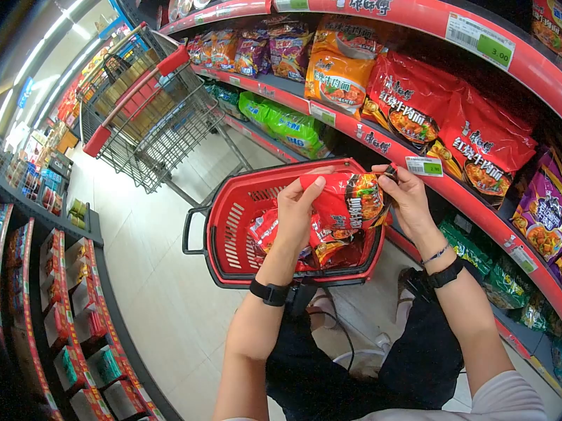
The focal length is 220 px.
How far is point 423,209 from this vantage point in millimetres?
278

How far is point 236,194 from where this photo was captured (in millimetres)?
653

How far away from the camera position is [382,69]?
0.32 metres

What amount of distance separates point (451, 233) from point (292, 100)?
0.55 metres

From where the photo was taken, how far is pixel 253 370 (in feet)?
0.92

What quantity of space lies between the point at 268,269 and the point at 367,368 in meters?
0.44

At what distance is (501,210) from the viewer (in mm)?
239

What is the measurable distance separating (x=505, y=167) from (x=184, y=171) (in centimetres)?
134.2

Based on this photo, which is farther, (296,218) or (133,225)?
(133,225)

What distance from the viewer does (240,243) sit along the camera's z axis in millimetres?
705

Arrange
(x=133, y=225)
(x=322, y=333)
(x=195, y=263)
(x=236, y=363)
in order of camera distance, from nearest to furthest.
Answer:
(x=236, y=363) < (x=322, y=333) < (x=195, y=263) < (x=133, y=225)

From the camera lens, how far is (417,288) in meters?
0.29

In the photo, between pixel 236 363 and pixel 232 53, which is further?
pixel 232 53

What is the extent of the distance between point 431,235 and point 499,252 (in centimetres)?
32.3

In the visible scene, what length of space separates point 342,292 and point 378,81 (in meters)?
0.68

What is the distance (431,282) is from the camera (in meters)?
0.27

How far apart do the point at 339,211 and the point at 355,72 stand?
28.3 cm

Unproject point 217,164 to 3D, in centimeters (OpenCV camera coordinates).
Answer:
(-36.1, -25.3, 116.2)

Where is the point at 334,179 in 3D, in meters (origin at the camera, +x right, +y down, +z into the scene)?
(0.077, -0.045, 0.304)

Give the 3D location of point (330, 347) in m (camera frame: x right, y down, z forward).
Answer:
(0.171, 0.519, 0.680)

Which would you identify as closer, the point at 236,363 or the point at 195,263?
the point at 236,363

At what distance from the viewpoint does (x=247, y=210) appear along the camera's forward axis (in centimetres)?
73.8

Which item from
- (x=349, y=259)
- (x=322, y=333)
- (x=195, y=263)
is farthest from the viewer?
(x=195, y=263)
